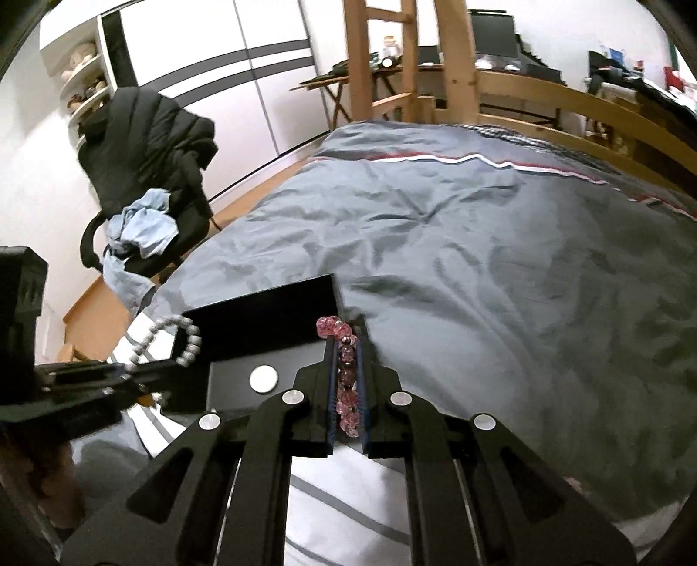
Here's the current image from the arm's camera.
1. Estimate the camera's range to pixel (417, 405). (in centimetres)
I'd say 7 centimetres.
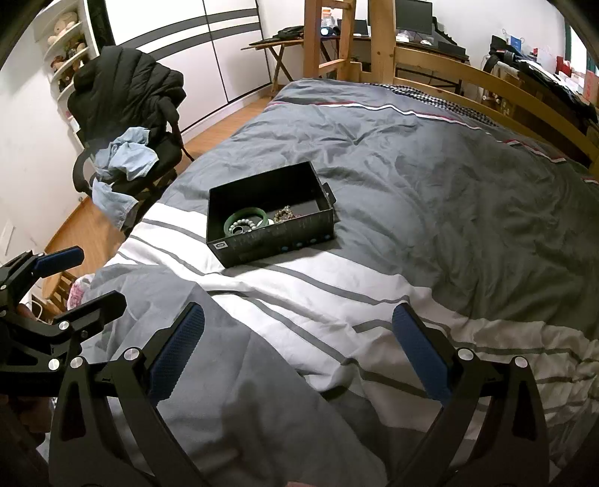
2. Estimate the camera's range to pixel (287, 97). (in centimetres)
I'd say 65 centimetres.
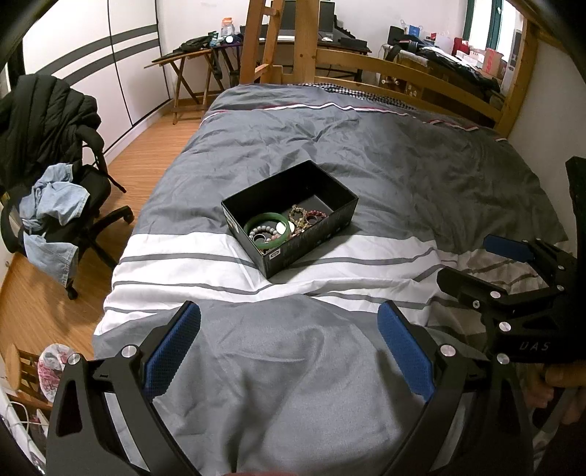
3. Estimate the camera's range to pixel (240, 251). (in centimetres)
I'd say 34 centimetres.
